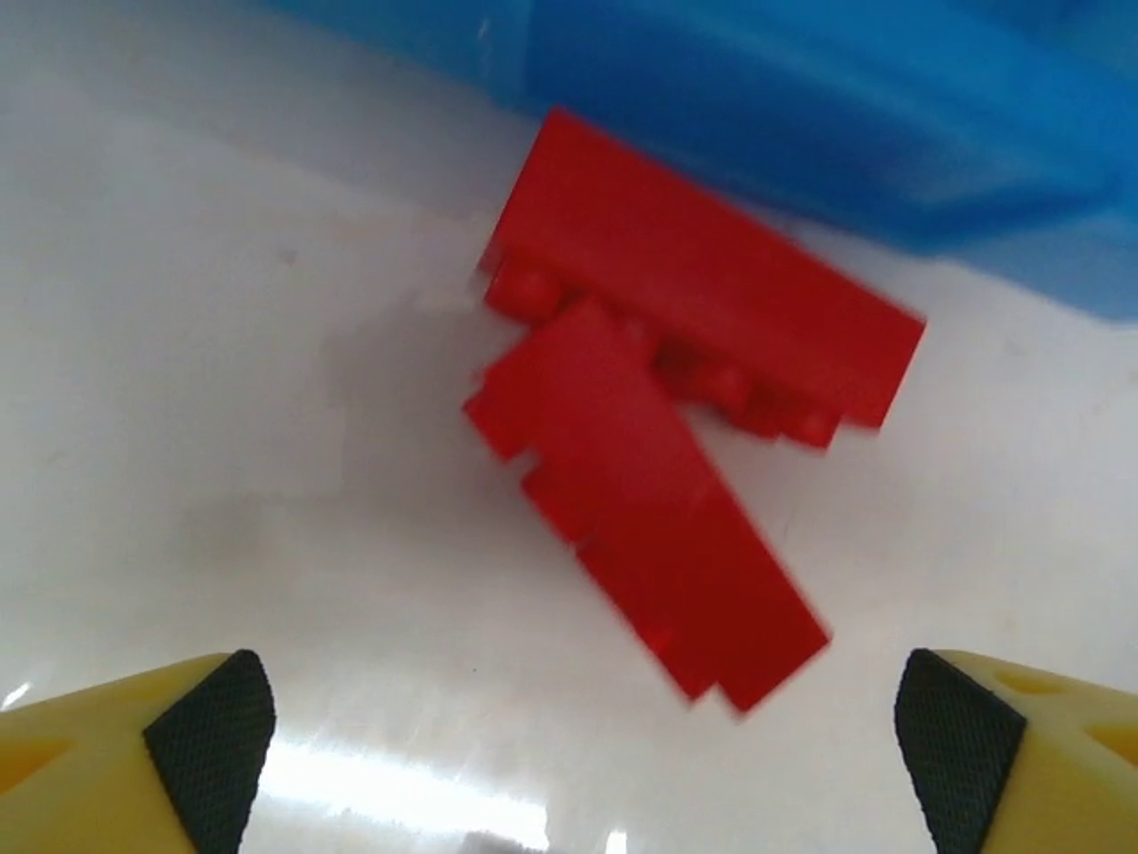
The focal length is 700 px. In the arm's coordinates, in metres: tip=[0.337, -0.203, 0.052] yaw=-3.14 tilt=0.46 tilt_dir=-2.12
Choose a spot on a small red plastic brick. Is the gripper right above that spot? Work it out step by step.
Small red plastic brick: at (626, 484)
Going straight down, the gripper lands at: (532, 606)
Error right in the picture: about 0.008 m
Error up in the picture: about 0.027 m
Picture right, in the arm's axes = (cos(yaw), sin(yaw)) = (cos(-3.14), sin(-3.14)) = (-1.000, -0.002)
Picture up, in the arm's axes = (-sin(yaw), cos(yaw)) = (0.002, -1.000)
Move = error right * picture right + error up * picture up = 0.008 * (-1.000, -0.002) + 0.027 * (0.002, -1.000) = (-0.008, -0.027) m
Target = tip + move = (0.337, -0.203) + (-0.008, -0.027) = (0.329, -0.230) m
Length of the move = sqrt((-0.008)^2 + (-0.027)^2) = 0.028 m
Lined up (within 0.02 m)? 0.028 >= 0.02, so no
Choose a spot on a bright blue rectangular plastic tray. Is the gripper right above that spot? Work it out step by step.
Bright blue rectangular plastic tray: at (962, 128)
Going straight down, the gripper lands at: (532, 606)
Error right in the picture: about 0.040 m
Error up in the picture: about 0.069 m
Picture right, in the arm's axes = (cos(yaw), sin(yaw)) = (cos(-3.14), sin(-3.14)) = (-1.000, -0.002)
Picture up, in the arm's axes = (-sin(yaw), cos(yaw)) = (0.002, -1.000)
Move = error right * picture right + error up * picture up = 0.040 * (-1.000, -0.002) + 0.069 * (0.002, -1.000) = (-0.040, -0.069) m
Target = tip + move = (0.337, -0.203) + (-0.040, -0.069) = (0.297, -0.272) m
Length of the move = sqrt((-0.040)^2 + (-0.069)^2) = 0.080 m
Lined up (within 0.02 m)? 0.080 >= 0.02, so no
